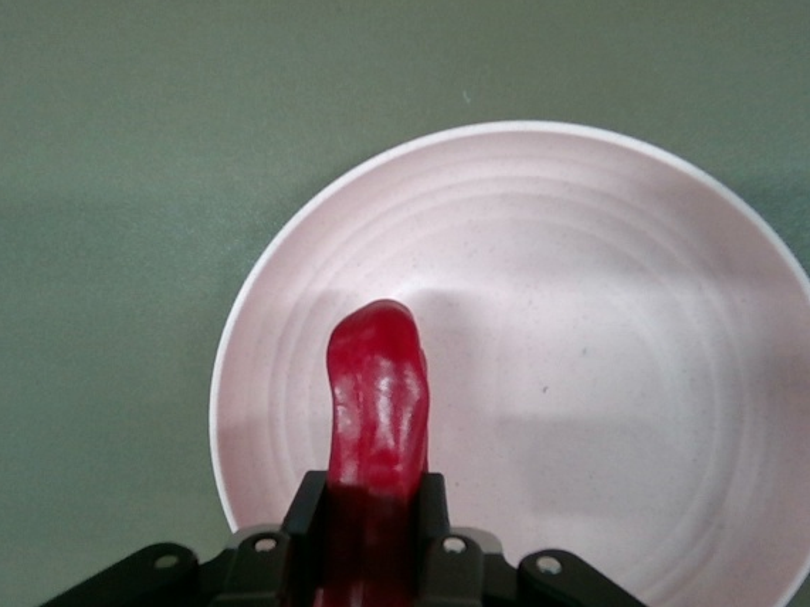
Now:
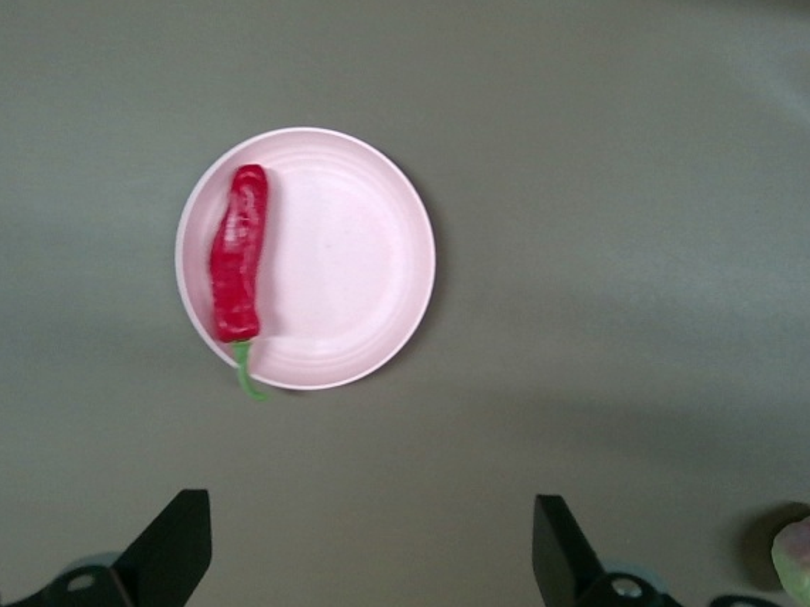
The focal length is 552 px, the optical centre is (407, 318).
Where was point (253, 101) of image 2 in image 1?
[332, 80]
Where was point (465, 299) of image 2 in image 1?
out of view
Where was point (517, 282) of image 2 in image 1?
out of view
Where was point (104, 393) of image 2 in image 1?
out of view
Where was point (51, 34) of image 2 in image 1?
out of view
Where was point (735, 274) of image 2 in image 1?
out of view
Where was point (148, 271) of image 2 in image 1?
[160, 473]
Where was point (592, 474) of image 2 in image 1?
out of view
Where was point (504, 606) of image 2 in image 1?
out of view
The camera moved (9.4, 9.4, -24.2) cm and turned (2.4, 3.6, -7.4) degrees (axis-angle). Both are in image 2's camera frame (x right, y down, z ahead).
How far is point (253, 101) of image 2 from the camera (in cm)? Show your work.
Match in image 1: (332, 80)
Lens distortion: small
Without the rotation = (332, 80) rotated by (-2.4, -3.6, 7.4) degrees = (328, 95)
Parallax in x = 328 - 253 = 75 px
Pixels from centre = 328 - 407 = -79 px
Depth = (focal length * move right - pixels from centre * move ahead) / parallax = (552 * 9.4 - (-79) * (-24.2)) / 75 = (5188.8 - 1911.8) / 75 = 3277 / 75 = 43.7 cm
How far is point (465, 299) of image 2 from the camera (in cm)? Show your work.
Match in image 1: out of view, so can't triangulate
Depth ~ 43.6 cm
